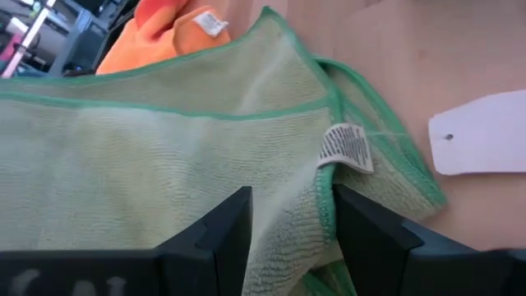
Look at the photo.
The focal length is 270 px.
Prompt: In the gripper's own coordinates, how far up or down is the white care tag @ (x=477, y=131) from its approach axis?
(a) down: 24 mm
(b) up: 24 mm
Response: (b)

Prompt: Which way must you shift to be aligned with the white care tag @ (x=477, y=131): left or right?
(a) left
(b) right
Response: (b)

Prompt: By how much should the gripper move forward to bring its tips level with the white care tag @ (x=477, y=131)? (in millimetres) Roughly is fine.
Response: 13 mm

